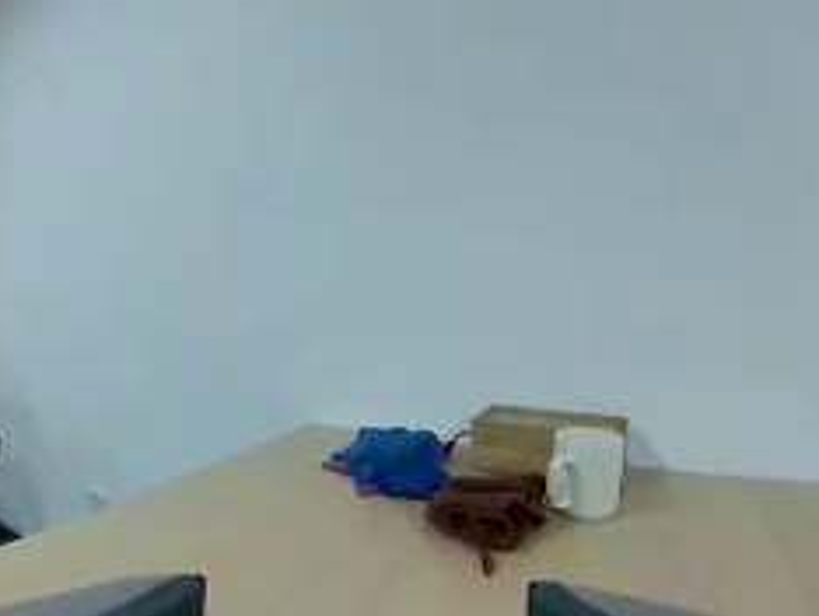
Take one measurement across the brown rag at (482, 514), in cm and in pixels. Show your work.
Physical size ≈ 10.5 cm
Edge pixels: (457, 538), (524, 476)
Size in pixels = sqrt((524 - 457)^2 + (538 - 476)^2) = 91 px
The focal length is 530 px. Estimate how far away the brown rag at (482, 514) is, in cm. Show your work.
Distance from the camera = focal length * physical size / size in pixels = 530 * 10.5 / 91 = 61.2 cm
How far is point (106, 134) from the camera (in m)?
1.335
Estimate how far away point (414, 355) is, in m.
0.967
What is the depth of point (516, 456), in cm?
75.3
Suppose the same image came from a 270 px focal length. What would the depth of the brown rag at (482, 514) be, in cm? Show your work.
Distance from the camera = focal length * physical size / size in pixels = 270 * 10.5 / 91 = 31.2 cm
